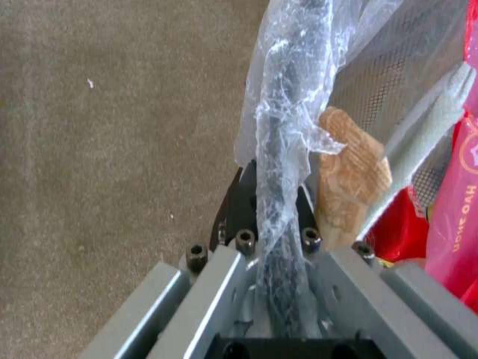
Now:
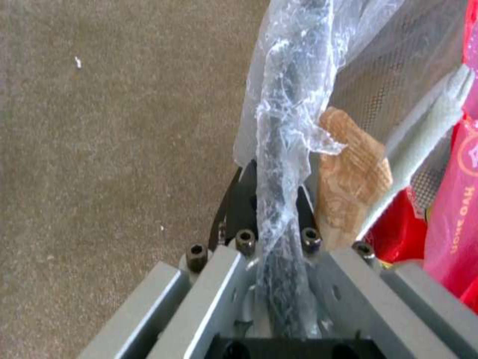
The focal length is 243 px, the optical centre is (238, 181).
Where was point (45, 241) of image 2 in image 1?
[76, 235]
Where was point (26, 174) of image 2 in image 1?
[56, 182]
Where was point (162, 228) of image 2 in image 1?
[172, 216]
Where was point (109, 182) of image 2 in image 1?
[124, 182]
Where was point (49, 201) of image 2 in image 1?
[76, 203]
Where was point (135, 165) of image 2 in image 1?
[145, 165]
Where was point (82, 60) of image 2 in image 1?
[94, 81]
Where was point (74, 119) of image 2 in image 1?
[91, 132]
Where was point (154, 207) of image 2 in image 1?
[164, 200]
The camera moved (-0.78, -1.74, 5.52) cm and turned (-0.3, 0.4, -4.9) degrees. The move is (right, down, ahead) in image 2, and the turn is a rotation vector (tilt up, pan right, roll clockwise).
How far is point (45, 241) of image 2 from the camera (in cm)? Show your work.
In image 1: (76, 235)
Lens distortion: small, but non-square pixels can throw off triangulation
Depth by eye ≈ 28.7 cm
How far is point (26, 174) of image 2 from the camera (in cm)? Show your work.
In image 1: (56, 182)
Lens distortion: small
Corrected for the turn = (56, 182) rotated by (0.3, -0.4, 4.9) degrees = (54, 165)
Shift in x = 54 - 26 = 28 px
Pixels from centre = 54 - 238 = -184 px
Depth = (focal length · move right - pixels from centre · move ahead) / shift = (243 · (-0.78) - (-184) · 5.52) / 28 = (-189.54 - (-1015.68)) / 28 = 826.14 / 28 = 29.5 cm
